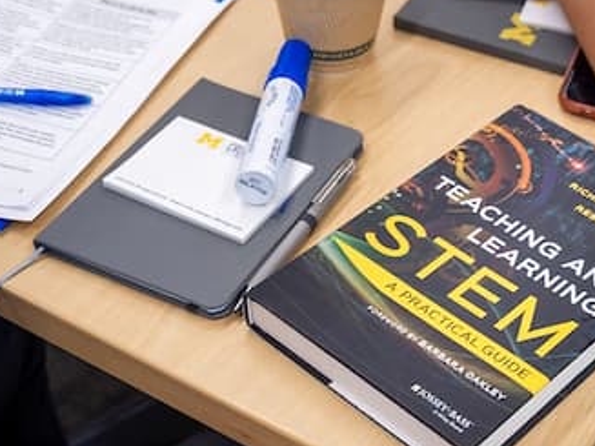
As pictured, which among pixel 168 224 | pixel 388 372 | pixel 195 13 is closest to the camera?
pixel 388 372

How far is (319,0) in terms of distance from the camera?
0.76m

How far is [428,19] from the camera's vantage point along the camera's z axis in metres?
0.84

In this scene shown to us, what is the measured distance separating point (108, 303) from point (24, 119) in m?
0.19

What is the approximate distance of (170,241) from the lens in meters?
0.69

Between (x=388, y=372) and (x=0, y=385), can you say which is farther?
(x=0, y=385)

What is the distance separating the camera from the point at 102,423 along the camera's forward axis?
1358 mm

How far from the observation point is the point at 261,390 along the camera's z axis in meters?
0.62

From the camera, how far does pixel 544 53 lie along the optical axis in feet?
2.64

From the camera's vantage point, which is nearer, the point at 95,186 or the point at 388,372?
the point at 388,372

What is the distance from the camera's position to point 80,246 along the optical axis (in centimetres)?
69

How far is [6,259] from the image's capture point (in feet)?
2.32

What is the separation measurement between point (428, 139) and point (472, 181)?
0.07 metres

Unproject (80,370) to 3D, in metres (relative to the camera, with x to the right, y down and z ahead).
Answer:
(-0.31, 0.21, 1.56)

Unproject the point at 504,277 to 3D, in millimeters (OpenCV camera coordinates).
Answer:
(129, 34, 638)

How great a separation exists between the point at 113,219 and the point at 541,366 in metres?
0.30

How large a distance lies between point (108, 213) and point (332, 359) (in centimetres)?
20

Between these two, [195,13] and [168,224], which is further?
[195,13]

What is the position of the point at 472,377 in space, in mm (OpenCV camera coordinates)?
(99, 88, 585)

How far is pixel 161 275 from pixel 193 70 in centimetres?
22

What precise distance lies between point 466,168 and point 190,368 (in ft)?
0.76

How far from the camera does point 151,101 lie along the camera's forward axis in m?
0.80

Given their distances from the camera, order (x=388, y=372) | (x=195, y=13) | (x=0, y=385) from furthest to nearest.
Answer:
(x=0, y=385), (x=195, y=13), (x=388, y=372)
